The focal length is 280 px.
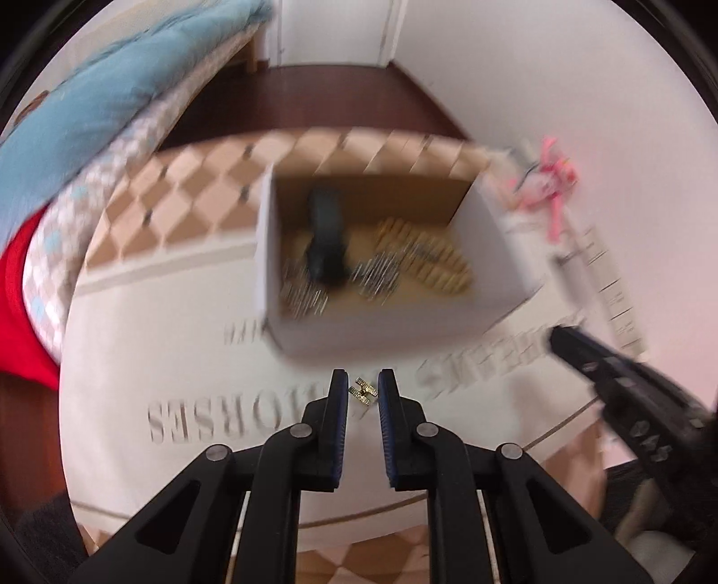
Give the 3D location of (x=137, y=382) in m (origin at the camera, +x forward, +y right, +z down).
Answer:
(0.166, -0.187, 0.065)

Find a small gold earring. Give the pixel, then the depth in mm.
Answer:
(366, 389), 196 mm

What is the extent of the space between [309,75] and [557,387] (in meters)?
2.081

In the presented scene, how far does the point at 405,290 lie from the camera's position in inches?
9.20

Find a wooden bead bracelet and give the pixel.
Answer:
[426,256]

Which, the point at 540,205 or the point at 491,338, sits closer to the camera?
the point at 491,338

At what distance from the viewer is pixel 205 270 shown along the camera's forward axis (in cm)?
21.7

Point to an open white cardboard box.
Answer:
(382,328)

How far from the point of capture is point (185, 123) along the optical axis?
100.9 centimetres

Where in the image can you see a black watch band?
(328, 243)

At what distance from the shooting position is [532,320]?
0.800 feet

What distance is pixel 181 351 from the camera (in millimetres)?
186

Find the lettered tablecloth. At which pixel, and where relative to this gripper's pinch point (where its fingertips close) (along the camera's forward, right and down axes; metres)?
(189, 360), offset (0.053, -0.135, 0.009)

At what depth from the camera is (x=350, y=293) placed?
0.738 ft

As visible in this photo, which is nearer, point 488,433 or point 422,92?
point 488,433

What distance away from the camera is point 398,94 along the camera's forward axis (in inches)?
53.28

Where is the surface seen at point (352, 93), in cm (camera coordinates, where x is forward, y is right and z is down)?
(128.4, -4.9, -125.8)

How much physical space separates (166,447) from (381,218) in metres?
0.272

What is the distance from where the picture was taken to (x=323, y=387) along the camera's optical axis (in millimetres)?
193

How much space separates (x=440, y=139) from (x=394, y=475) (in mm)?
1469

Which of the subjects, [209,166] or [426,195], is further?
[209,166]

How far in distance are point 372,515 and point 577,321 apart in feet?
2.371
